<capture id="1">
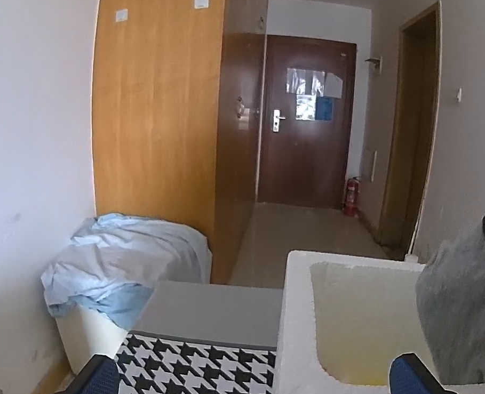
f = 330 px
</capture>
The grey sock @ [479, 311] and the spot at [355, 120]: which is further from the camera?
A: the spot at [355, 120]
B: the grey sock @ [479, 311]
A

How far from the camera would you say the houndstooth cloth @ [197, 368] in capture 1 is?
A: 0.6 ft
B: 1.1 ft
B

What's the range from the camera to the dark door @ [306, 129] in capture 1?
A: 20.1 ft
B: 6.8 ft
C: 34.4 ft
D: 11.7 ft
D

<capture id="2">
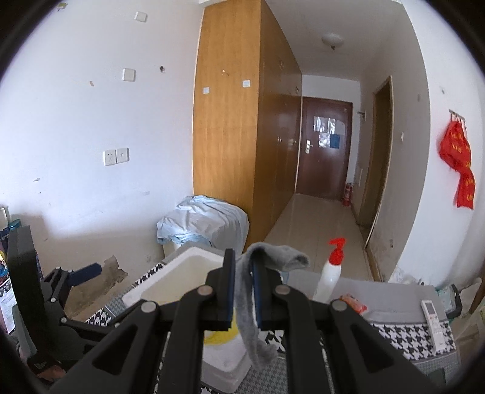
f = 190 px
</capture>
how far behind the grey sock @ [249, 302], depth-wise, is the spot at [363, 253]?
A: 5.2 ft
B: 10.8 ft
A

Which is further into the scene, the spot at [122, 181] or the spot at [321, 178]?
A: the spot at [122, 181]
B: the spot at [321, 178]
B

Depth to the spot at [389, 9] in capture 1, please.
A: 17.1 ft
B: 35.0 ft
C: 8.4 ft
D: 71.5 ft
C

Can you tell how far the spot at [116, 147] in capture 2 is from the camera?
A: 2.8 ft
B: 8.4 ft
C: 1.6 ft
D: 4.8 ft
A

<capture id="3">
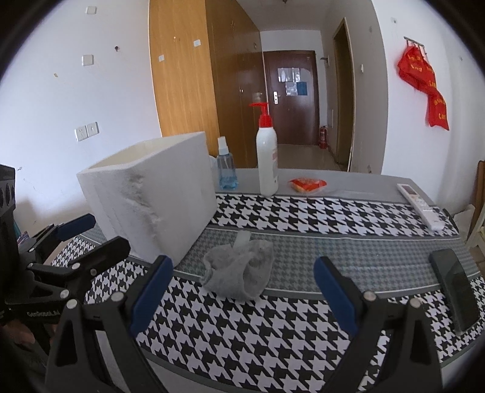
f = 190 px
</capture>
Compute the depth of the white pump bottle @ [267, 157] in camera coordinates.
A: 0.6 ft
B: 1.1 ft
B

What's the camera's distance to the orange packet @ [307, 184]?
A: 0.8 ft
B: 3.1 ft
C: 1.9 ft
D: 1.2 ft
D

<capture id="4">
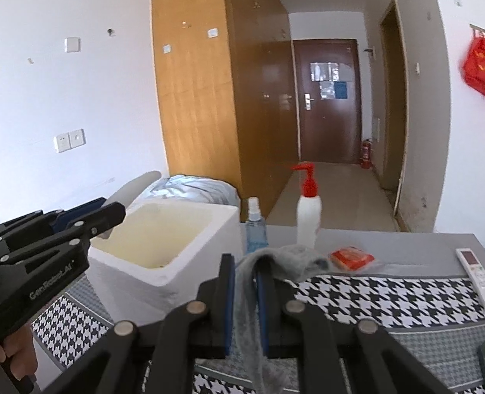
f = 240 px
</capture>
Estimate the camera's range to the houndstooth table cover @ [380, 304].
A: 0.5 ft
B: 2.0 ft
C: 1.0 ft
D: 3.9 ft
C

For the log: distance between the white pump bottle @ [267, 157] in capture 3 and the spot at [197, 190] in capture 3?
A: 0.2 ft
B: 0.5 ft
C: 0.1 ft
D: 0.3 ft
B

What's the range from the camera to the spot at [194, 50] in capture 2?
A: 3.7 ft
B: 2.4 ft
A

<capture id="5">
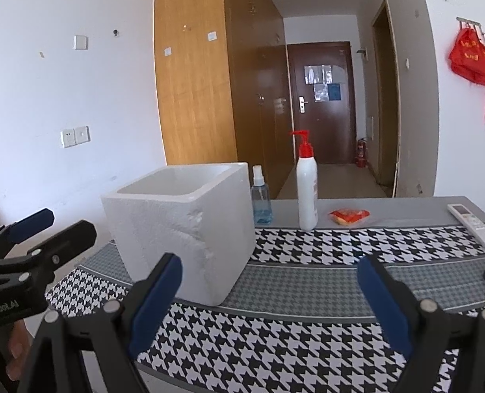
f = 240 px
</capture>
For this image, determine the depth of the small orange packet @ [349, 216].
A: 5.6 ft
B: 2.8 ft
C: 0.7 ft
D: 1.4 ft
D

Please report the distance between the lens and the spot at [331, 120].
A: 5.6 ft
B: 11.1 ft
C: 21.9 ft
B

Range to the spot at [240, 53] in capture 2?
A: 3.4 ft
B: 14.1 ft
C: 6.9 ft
A

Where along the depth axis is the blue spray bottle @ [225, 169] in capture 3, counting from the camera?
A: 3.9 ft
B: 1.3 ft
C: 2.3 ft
B

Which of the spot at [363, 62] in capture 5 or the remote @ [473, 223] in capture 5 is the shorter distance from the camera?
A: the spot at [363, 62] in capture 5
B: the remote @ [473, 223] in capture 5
B

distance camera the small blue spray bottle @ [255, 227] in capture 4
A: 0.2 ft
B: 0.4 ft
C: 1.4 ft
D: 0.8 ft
C

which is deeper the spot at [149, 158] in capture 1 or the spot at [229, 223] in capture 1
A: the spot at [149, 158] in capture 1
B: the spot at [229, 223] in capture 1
B

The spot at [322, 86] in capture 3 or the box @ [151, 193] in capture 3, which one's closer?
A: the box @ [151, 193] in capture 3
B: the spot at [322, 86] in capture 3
A

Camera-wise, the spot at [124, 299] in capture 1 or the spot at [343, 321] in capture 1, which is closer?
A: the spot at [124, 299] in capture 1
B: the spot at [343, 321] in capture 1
B

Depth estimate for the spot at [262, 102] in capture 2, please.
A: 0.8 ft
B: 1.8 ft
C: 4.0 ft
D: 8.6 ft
C

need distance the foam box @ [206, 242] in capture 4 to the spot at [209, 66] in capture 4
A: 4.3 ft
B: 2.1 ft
A

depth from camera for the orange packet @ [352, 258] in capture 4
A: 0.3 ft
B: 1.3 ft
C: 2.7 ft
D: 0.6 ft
B

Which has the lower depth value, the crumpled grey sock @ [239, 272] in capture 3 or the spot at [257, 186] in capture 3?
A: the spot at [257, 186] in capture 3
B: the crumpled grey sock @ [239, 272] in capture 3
B

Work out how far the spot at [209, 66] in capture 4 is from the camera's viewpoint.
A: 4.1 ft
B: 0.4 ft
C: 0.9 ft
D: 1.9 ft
A

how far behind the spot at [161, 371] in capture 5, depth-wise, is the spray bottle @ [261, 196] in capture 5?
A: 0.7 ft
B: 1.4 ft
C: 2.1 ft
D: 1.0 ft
D

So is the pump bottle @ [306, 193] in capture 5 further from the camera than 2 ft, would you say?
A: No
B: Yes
A

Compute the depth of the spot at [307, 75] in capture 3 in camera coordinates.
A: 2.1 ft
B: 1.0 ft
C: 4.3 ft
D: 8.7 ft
D

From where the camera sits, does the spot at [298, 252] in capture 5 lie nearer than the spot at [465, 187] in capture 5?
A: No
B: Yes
B

